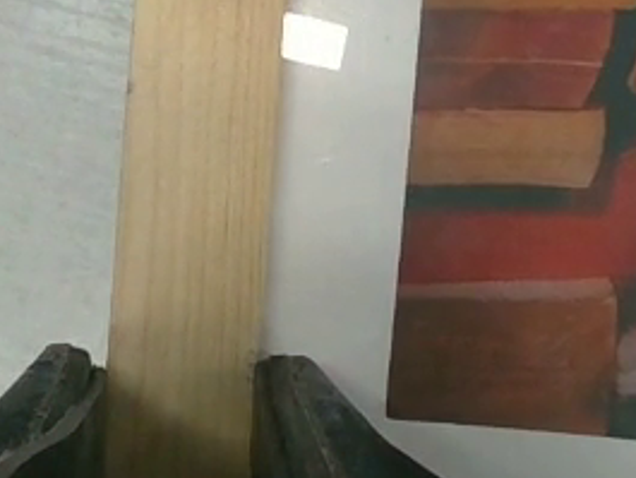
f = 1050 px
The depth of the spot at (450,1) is 18 cm.
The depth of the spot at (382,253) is 18 cm.
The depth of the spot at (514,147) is 18 cm.
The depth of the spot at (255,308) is 16 cm.
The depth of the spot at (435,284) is 18 cm.
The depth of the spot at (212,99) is 16 cm.
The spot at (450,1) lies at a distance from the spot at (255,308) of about 6 cm.
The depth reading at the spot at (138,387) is 16 cm.
